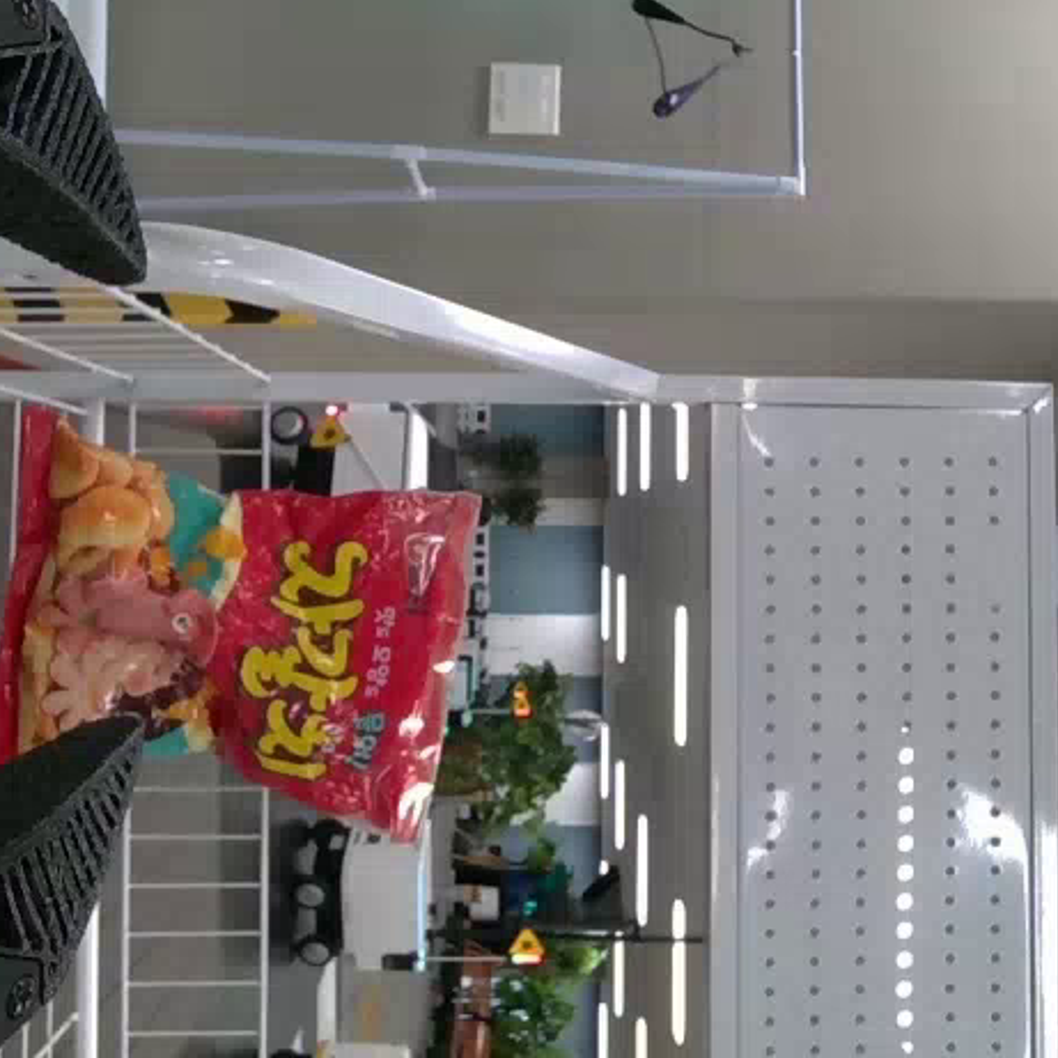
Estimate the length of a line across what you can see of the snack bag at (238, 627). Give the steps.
Real span ≈ 19.9 cm
Opposite edges: (10, 583), (434, 665)
Apparent span = √((434 - 10)² + (665 - 583)²) = 432 px
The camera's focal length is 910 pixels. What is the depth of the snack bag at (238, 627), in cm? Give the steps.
Distance = focal length · real span / apparent span = 910 · 19.9 / 432 = 41.9 cm
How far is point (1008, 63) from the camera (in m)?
1.517
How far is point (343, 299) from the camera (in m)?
0.289
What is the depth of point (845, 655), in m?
0.491
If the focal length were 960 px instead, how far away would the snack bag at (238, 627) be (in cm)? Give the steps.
Distance = focal length · real span / apparent span = 960 · 19.9 / 432 = 44.2 cm
